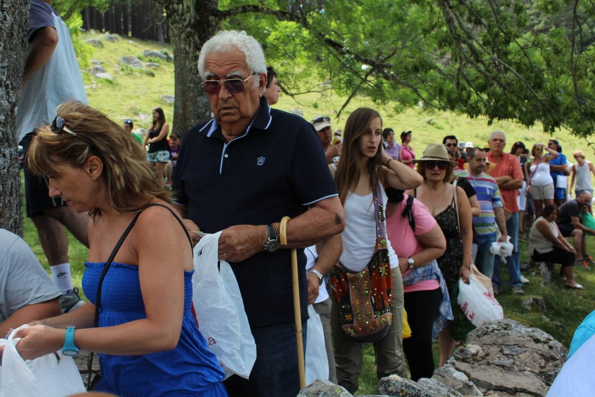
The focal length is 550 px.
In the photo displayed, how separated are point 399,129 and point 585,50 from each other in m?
21.2

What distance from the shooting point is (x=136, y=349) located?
1785 mm

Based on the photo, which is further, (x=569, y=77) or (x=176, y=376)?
(x=569, y=77)

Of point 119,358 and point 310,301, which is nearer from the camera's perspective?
point 119,358

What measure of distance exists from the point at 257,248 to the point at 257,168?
0.35m

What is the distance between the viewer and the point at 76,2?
1061cm

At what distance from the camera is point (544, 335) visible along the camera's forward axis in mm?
3629

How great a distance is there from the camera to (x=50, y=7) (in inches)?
143

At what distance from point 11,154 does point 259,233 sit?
1511 millimetres

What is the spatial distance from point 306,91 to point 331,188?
26.4 ft

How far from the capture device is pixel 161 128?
469 inches

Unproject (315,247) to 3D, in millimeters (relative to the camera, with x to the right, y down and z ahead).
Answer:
(124, 334, 3754)

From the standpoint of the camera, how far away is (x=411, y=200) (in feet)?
14.0

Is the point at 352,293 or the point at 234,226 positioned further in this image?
the point at 352,293

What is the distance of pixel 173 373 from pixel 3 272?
86 centimetres

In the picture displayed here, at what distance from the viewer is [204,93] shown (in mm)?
7301

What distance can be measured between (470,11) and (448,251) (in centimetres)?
397

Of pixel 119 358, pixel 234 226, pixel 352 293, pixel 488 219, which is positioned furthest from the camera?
pixel 488 219

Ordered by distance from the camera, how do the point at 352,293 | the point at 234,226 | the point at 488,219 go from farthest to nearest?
the point at 488,219 → the point at 352,293 → the point at 234,226

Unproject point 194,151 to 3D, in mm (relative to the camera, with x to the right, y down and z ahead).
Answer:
(-505, -231, 2697)

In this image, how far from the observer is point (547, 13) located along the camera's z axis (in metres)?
6.67

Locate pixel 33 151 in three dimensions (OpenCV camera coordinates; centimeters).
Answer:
(-92, -16, 193)

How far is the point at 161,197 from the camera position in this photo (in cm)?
208
